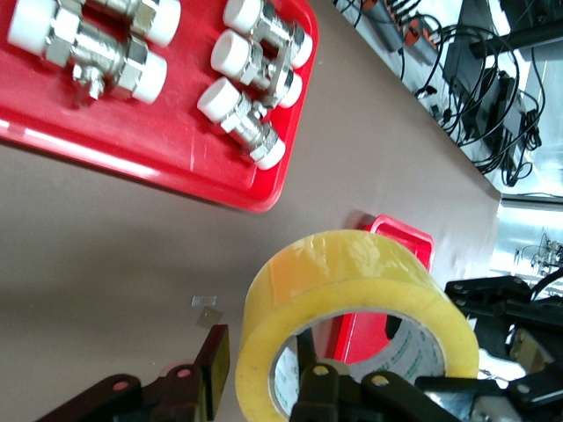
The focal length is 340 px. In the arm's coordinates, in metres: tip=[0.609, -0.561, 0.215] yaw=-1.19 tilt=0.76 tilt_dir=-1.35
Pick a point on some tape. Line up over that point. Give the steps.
Tape: at (352, 281)
Going straight down, the gripper lands at: (262, 343)
Offset right in the picture ≈ 0.023 m
Offset up in the picture ≈ 0.036 m
Picture right, in the arm's axes = (cos(yaw), sin(yaw)) = (cos(-1.19), sin(-1.19)) = (0.372, -0.928)
Picture up, in the arm's axes = (-sin(yaw), cos(yaw)) = (0.928, 0.372)
Move = offset right × picture right + offset up × picture up = 0.023 × (0.372, -0.928) + 0.036 × (0.928, 0.372) = (0.042, -0.008) m
Target = tip + move = (0.609, -0.561) + (0.042, -0.008) = (0.651, -0.569) m
Distance to move = √(0.042² + (-0.008)²) = 0.043 m
Lined up before the move (within 0.02 m)? 0.043 ≥ 0.02, so no
